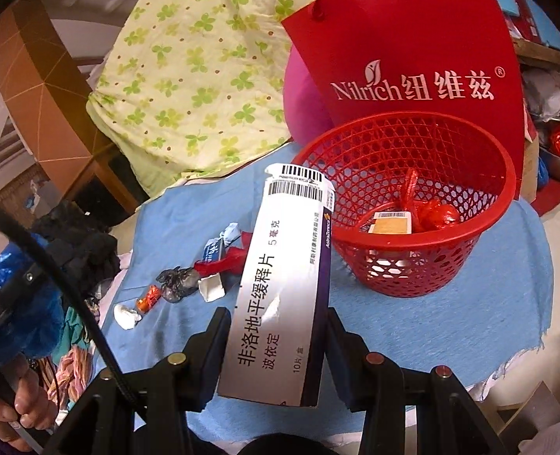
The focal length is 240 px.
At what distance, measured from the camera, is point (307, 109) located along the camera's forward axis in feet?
1.633

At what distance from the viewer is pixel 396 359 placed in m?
0.199

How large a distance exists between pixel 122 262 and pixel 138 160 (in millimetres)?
591

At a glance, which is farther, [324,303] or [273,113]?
[273,113]

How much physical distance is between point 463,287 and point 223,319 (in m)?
0.261

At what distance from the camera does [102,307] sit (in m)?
0.629

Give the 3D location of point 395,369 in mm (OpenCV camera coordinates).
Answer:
(41, 48, 66)

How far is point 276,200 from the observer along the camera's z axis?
126mm

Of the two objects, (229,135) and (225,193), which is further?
(229,135)

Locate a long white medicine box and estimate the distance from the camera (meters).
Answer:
[282,299], 0.102 meters

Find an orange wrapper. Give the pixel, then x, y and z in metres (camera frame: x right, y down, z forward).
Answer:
(150, 297), at (-0.289, 0.152, 0.460)

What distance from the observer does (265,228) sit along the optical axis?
0.119 meters

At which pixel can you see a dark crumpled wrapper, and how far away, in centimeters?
[177, 283], 39.6 centimeters

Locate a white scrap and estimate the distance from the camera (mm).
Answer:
(127, 317), 428 mm

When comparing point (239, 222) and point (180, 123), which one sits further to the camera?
point (180, 123)

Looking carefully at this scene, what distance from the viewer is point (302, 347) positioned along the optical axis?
3.64 inches

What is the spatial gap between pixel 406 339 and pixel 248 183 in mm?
583

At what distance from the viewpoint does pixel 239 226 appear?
51.1cm

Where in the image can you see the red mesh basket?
(409,213)

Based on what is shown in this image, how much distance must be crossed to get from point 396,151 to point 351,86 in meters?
0.121

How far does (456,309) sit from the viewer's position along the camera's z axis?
198 mm

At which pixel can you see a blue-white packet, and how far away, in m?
[216, 248], 0.392 m

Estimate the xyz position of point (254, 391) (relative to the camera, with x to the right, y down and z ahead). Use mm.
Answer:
(-10, 67, 82)
